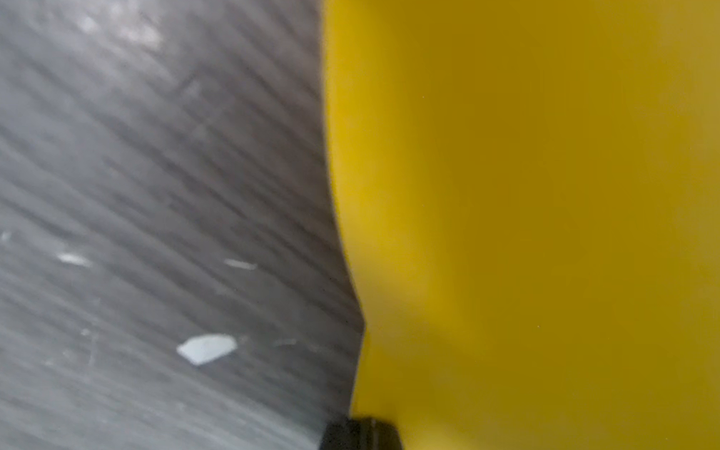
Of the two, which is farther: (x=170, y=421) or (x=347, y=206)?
(x=170, y=421)

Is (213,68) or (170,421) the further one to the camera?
(170,421)

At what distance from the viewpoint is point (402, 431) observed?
0.298ft

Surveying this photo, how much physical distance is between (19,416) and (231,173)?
63 mm

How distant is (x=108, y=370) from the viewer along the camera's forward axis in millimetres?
81

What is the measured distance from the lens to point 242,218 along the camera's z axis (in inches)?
2.58

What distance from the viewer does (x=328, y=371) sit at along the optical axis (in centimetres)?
8.6

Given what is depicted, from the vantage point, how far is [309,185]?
0.063 meters

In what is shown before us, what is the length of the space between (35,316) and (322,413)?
0.051 m

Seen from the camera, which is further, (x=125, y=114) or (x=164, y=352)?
(x=164, y=352)

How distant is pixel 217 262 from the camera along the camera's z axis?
0.070m

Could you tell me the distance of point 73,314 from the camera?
73 millimetres

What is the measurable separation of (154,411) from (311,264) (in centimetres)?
4.3

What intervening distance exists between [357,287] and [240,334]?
0.022 m

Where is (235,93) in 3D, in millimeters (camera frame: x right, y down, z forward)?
(-15, -15, 55)

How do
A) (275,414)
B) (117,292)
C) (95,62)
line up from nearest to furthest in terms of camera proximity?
(95,62) < (117,292) < (275,414)

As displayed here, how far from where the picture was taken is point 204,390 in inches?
3.41

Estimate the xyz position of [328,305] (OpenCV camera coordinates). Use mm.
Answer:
(-5, 12, 77)

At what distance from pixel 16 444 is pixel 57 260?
0.154ft

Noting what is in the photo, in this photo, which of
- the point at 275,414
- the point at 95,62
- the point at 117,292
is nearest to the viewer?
the point at 95,62

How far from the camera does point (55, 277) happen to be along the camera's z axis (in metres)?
0.069

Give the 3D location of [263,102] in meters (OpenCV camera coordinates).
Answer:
(-0.011, -0.014, 0.056)

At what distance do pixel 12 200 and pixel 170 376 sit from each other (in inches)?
1.48
